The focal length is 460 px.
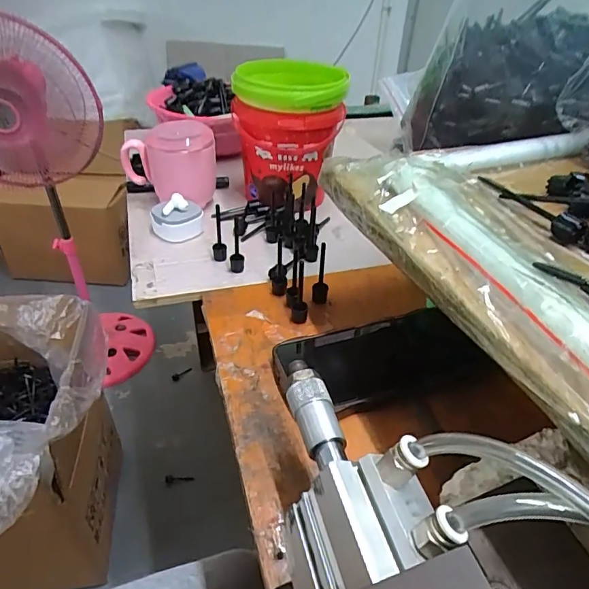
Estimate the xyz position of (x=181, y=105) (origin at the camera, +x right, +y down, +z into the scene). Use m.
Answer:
(-0.170, -0.284, 0.690)

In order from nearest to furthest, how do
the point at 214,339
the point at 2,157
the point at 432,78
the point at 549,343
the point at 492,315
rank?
1. the point at 549,343
2. the point at 492,315
3. the point at 214,339
4. the point at 432,78
5. the point at 2,157

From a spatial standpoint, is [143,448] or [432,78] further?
[143,448]

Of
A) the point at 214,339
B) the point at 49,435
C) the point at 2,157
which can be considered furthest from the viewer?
the point at 2,157

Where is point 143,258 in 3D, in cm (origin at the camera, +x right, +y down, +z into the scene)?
(-16.2, -3.8, 49.1)

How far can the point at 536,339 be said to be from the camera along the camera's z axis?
0.202 m

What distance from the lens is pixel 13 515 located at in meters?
0.555

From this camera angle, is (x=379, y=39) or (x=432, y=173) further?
(x=379, y=39)

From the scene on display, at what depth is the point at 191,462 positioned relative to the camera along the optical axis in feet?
3.495

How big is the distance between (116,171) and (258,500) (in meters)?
1.442

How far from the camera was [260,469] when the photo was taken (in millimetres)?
302

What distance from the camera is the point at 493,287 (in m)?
0.229

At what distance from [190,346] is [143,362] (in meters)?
0.139

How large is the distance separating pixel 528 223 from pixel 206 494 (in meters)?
0.964

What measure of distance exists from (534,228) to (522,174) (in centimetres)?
9.3

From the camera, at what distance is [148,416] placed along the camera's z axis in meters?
1.163

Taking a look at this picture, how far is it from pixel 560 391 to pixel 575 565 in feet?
0.286

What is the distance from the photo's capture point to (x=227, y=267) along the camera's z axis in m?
0.483

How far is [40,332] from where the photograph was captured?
80.7 cm

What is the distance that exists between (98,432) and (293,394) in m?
0.777

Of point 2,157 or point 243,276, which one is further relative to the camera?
point 2,157

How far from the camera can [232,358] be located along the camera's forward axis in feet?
1.247

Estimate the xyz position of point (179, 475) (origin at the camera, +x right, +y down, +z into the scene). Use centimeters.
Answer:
(-26.4, 41.7, 105.4)
